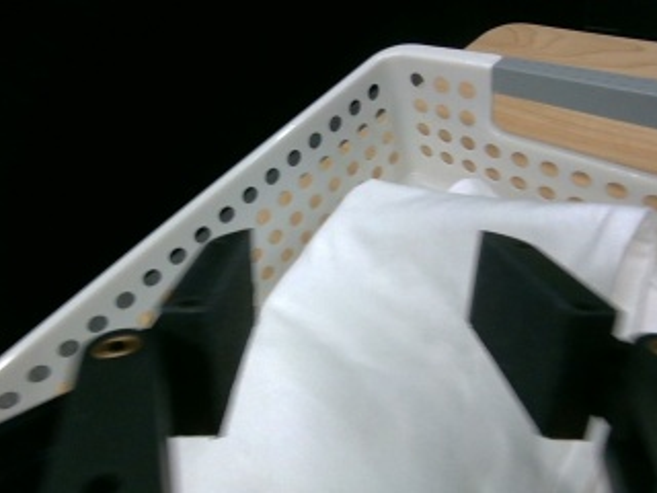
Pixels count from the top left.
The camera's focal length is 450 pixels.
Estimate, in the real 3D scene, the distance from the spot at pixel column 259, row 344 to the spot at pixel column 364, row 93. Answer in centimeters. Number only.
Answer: 14.2
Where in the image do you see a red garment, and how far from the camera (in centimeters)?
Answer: Can't see any red garment.
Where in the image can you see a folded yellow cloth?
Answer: Not found.
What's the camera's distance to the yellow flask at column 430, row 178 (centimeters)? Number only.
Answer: No yellow flask in this image.
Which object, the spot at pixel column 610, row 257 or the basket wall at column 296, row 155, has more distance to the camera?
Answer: basket wall at column 296, row 155
